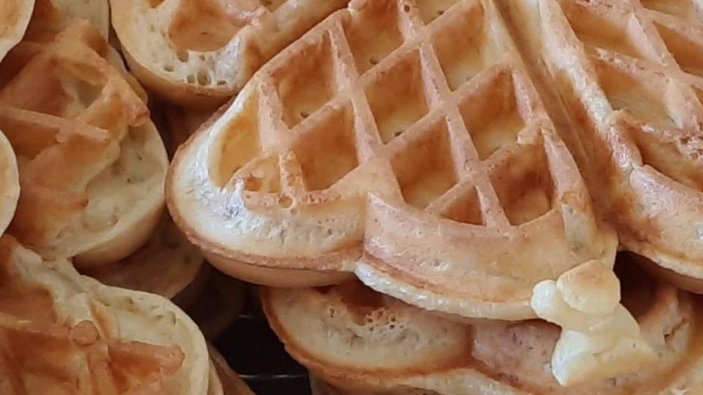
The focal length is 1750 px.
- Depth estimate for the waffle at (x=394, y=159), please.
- approximately 331 millimeters
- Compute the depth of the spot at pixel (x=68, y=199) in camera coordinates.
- approximately 340 millimeters
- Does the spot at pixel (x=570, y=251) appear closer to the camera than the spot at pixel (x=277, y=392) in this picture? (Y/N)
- Y
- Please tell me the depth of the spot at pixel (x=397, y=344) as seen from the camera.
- approximately 329 millimeters
